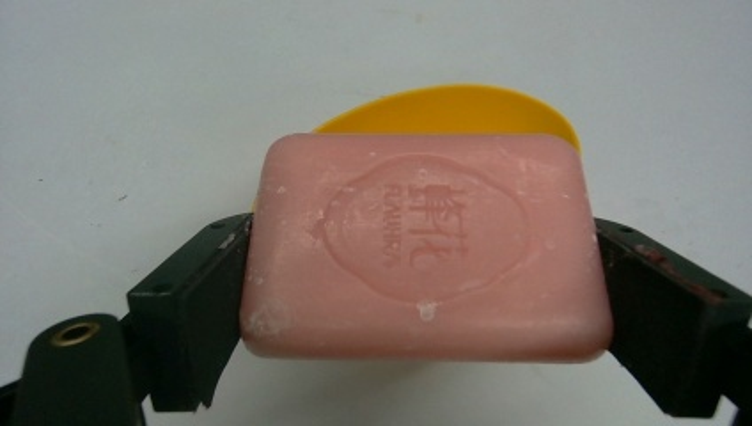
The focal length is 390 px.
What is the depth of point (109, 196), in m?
0.19
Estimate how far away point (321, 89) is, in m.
0.23
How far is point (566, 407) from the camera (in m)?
0.16
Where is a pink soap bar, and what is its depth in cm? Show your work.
Position in the image: (424, 258)
Endpoints: (250, 248), (596, 248)
Span in the image = 596 - 250 = 346 px
Actual span ≈ 7.3 cm
Depth = focal length × actual span / span in the image = 390 × 7.3 / 346 = 8.2 cm
